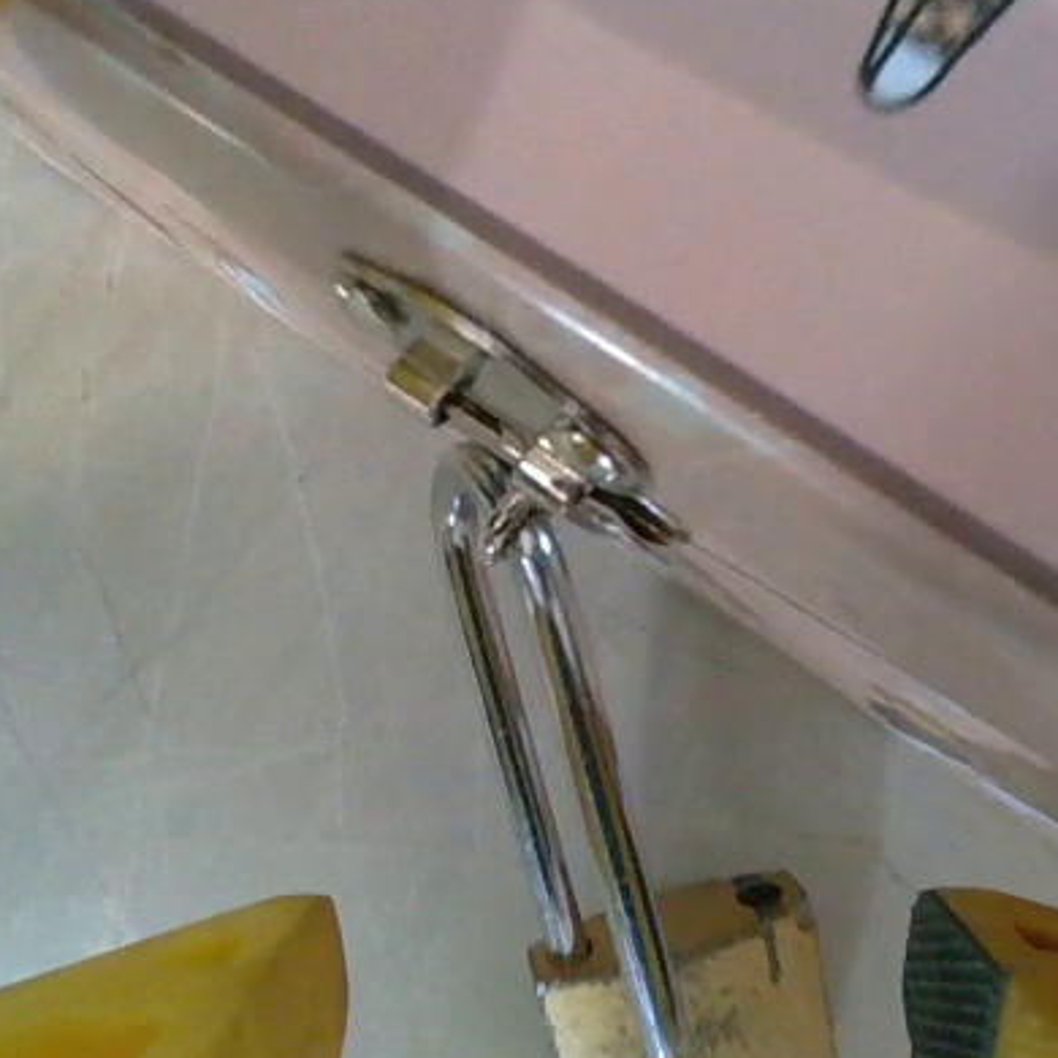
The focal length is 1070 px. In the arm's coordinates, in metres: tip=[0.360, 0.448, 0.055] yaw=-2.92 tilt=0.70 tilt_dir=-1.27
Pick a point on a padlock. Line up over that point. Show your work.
Padlock: at (693, 1051)
Where the gripper would land: (637, 935)
Error right in the image ≈ 0.004 m
Error up in the image ≈ -0.012 m
Image right, in the arm's axes = (cos(yaw), sin(yaw)) = (cos(-2.92), sin(-2.92)) = (-0.976, -0.220)
Image up, in the arm's axes = (-sin(yaw), cos(yaw)) = (0.220, -0.976)
Move = error right * image right + error up * image up = 0.004 * (-0.976, -0.220) + (-0.012) * (0.220, -0.976) = (-0.007, 0.011) m
Target = tip + move = (0.360, 0.448) + (-0.007, 0.011) = (0.353, 0.459) m
Distance to move = sqrt((-0.007)^2 + 0.011^2) = 0.013 m
Lined up to begin with (within 0.02 m)? 0.013 < 0.02, so yes
